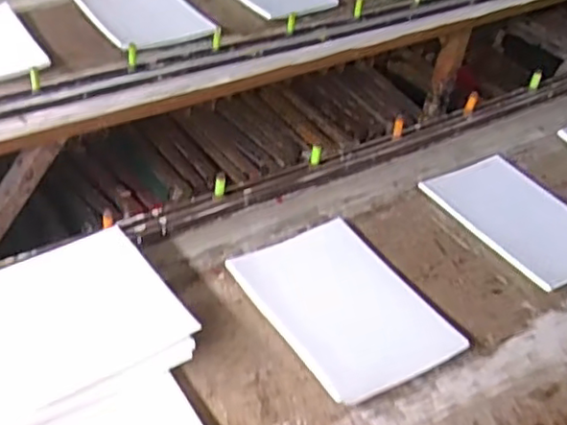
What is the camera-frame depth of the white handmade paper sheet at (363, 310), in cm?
91.3
